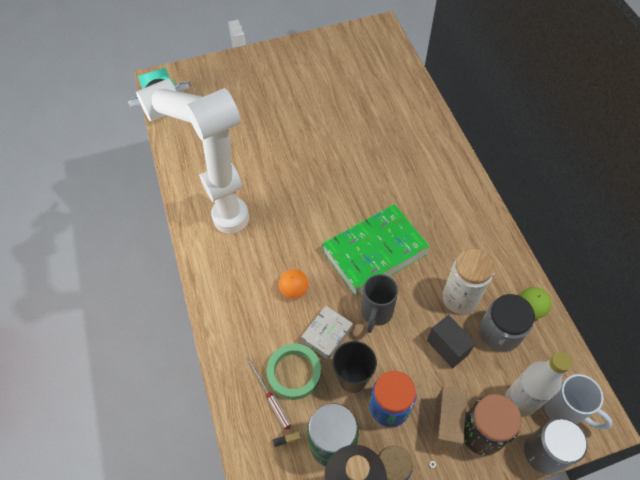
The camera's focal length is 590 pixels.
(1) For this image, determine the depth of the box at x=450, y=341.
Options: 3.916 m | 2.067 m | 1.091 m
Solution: 1.091 m
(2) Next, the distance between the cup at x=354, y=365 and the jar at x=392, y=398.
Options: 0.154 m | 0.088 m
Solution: 0.154 m
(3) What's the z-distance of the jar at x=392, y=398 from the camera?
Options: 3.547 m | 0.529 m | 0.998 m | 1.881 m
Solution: 0.998 m
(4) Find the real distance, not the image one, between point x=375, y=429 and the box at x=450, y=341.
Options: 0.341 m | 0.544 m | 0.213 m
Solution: 0.213 m
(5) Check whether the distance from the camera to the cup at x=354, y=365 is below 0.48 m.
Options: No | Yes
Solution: No
